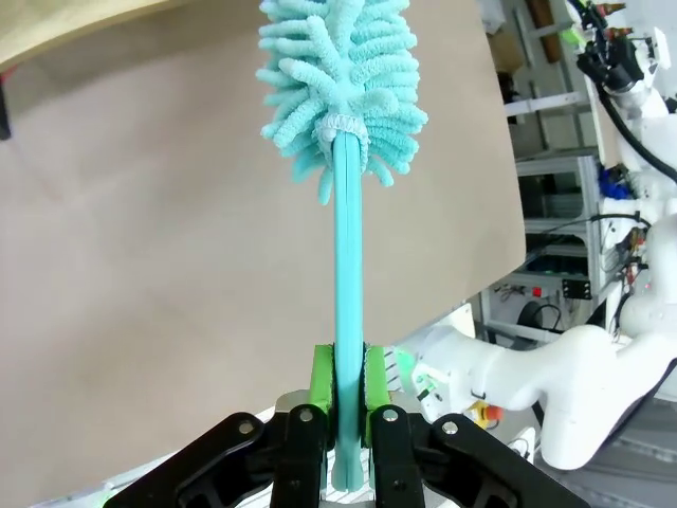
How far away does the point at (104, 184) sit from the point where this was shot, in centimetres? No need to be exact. It's about 34 centimetres away.
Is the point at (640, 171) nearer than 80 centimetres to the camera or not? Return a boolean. true
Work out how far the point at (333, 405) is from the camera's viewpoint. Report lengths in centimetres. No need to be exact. The point at (333, 405) sits about 12 centimetres away.
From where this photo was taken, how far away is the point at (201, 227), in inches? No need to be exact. About 16 inches.
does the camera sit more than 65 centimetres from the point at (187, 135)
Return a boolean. false
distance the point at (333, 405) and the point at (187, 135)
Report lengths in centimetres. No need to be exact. It's about 36 centimetres.
